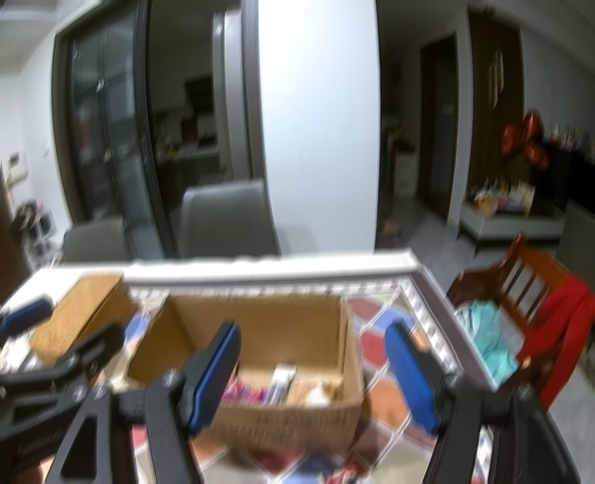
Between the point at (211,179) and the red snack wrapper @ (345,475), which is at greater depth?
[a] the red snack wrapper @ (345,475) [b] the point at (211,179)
[b]
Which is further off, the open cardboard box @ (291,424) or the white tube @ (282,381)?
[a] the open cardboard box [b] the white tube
[b]
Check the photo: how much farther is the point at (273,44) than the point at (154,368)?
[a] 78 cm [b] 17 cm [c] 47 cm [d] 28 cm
[a]
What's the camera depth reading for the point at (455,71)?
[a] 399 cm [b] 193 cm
[b]
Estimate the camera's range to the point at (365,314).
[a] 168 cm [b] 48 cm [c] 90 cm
[b]
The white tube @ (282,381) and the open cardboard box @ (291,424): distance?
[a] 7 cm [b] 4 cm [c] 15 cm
[c]
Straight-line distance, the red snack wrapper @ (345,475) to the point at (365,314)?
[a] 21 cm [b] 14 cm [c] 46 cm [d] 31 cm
[d]
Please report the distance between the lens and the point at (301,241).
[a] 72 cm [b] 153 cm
[b]
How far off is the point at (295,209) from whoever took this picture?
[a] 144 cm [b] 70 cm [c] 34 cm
[a]
